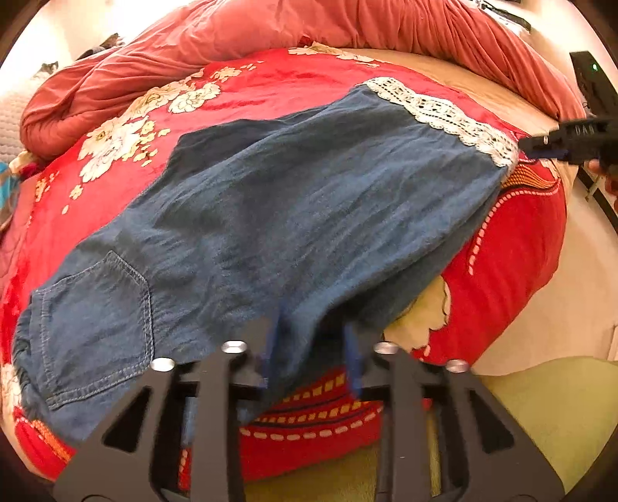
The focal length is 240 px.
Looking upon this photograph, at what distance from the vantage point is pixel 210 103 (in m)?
0.308

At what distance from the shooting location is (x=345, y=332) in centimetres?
9.4

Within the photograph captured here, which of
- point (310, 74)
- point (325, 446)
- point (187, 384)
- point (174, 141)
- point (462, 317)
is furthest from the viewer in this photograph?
point (310, 74)

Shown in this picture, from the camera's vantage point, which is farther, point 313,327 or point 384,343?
point 313,327

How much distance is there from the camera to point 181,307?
0.121 m

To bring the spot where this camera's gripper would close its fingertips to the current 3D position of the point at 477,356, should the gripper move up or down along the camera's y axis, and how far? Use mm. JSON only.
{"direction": "down", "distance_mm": 35}

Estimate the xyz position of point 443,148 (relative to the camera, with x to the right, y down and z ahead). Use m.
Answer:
(0.121, -0.089, 0.176)

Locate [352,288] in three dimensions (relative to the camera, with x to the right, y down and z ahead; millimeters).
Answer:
(21, 20, 113)

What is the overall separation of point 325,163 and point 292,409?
0.163 metres

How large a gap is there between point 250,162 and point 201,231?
5.9cm

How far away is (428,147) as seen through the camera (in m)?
0.180

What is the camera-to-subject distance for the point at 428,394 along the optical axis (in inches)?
2.43

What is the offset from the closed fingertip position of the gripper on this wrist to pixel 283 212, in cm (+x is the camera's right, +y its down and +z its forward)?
(-1.5, -5.6, 1.9)

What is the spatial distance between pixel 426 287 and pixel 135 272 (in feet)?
0.619

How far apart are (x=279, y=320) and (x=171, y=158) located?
0.588ft

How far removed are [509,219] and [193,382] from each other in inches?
9.17

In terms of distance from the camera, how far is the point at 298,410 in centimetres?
10.2

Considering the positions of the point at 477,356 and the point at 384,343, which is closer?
the point at 384,343

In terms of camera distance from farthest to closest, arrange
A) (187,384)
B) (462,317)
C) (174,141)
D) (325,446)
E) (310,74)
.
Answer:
(310,74) → (174,141) → (462,317) → (325,446) → (187,384)

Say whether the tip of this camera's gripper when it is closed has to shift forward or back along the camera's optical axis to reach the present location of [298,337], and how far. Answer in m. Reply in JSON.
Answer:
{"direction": "back", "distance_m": 0.027}

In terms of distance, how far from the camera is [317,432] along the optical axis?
0.098m

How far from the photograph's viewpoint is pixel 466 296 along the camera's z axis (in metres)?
0.123

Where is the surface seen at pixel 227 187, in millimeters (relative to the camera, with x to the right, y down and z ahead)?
(-55, -41, 152)

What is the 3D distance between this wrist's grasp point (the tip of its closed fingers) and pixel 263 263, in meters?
0.036

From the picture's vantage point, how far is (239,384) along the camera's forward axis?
63 millimetres

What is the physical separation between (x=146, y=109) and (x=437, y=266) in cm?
55.5

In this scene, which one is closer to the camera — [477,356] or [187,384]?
[187,384]
